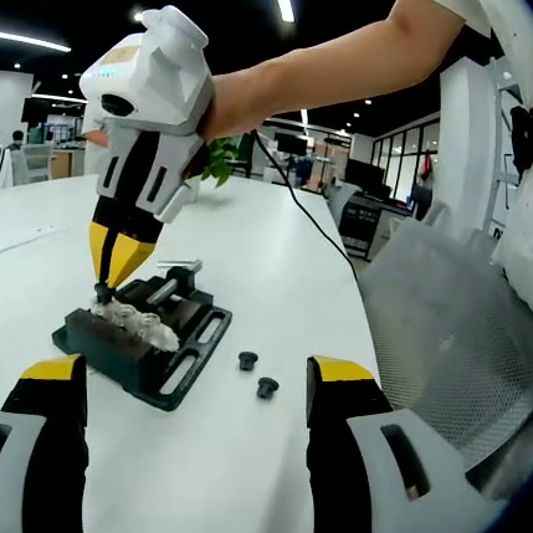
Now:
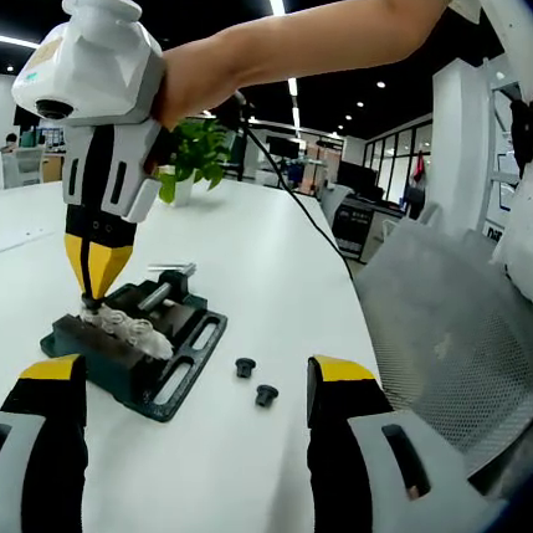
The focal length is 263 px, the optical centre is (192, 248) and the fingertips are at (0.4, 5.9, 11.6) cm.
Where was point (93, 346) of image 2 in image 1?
[104, 338]
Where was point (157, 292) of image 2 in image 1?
[164, 288]
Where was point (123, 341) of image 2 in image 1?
[132, 333]
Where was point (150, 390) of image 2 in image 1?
[157, 381]
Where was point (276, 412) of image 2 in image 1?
[277, 404]
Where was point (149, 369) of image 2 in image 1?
[156, 361]
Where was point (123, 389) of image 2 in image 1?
[132, 379]
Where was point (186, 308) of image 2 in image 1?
[193, 303]
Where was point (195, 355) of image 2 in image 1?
[200, 348]
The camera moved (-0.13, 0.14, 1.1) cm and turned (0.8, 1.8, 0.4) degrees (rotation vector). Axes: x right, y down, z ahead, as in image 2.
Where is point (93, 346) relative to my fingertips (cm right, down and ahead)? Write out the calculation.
Match in image 1: (104, 338)
Lens distortion: too large to triangulate
Depth ≈ 17.9 cm
Right of the camera ≈ -7.4 cm
Down from the camera ≈ 7.4 cm
Offset = (right, down, depth) - fingertips = (-7.4, 7.4, 17.9) - (0.4, 5.9, 11.6) = (-7.8, 1.5, 6.3) cm
Between the fingers? no
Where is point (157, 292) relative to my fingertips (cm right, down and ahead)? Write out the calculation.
Match in image 1: (164, 288)
Lens distortion: small
Without the rotation = (164, 288) rotated by (-0.8, -1.8, -0.4) degrees = (156, 292)
Parallax in x = 156 - 157 = -1 px, too small to triangulate
Depth ≈ 26.8 cm
Right of the camera = (x - centre x) × depth / focal length = (157 - 192) × 26.8 / 263 = -3.6 cm
Down from the camera = (y - centre y) × depth / focal length = (292 - 248) × 26.8 / 263 = 4.5 cm
Offset = (right, down, depth) - fingertips = (-3.6, 4.5, 26.8) - (0.4, 5.9, 11.6) = (-4.0, -1.4, 15.2) cm
Between the fingers? no
